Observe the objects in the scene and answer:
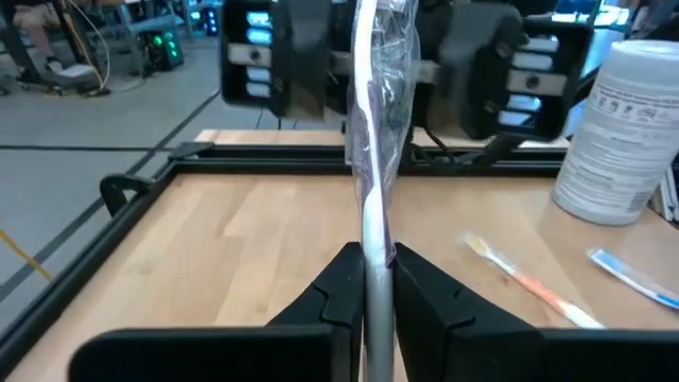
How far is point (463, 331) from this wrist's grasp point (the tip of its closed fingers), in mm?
54

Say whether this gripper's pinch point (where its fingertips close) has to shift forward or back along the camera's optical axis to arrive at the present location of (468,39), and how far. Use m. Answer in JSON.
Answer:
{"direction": "forward", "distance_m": 0.043}

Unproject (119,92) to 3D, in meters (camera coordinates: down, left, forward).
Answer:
(-1.018, 2.238, 3.418)

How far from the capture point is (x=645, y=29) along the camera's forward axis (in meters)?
0.44

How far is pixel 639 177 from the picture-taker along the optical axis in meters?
0.41

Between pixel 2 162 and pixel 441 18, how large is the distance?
313.0 cm

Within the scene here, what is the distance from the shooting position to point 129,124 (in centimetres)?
277.8

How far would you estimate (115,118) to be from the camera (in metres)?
2.90

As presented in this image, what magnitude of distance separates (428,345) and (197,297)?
0.34m

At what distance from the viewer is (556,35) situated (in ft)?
0.51

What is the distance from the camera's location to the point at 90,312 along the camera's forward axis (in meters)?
0.34

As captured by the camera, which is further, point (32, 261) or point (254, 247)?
point (32, 261)

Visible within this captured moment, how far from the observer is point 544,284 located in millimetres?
367

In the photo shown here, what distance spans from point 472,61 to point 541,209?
0.40 m

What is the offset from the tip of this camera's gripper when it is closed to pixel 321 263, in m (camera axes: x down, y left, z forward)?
(0.061, 0.033, 0.286)

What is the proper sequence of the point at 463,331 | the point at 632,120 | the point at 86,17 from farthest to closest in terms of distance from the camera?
the point at 86,17 > the point at 632,120 > the point at 463,331

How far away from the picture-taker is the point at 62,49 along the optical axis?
3.53 meters

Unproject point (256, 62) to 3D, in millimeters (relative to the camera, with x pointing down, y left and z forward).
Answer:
(-71, 46, 183)

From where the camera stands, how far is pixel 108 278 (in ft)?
1.23

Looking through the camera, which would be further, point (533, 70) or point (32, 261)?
point (32, 261)

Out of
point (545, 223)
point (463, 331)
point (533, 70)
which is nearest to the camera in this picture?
point (463, 331)

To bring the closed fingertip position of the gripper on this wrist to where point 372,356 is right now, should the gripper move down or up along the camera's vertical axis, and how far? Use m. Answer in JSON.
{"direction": "down", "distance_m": 0.021}

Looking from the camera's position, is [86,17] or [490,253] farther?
[86,17]

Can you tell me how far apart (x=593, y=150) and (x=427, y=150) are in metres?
0.23

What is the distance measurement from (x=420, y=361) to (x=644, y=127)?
0.46 m

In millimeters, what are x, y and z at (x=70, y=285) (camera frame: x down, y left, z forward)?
(95, 280, 351)

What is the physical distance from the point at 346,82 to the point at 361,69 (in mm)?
73
